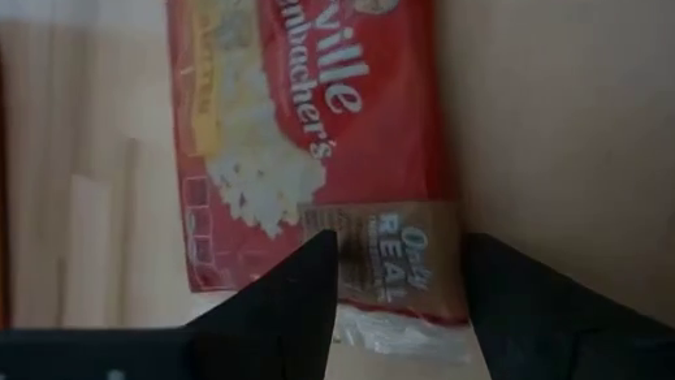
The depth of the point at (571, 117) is 9cm.
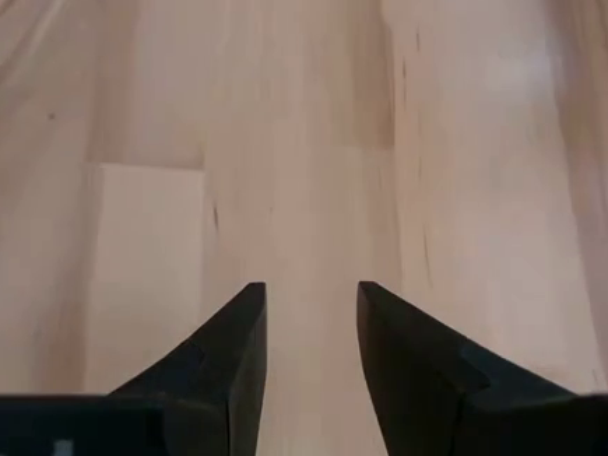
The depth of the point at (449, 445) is 6cm.
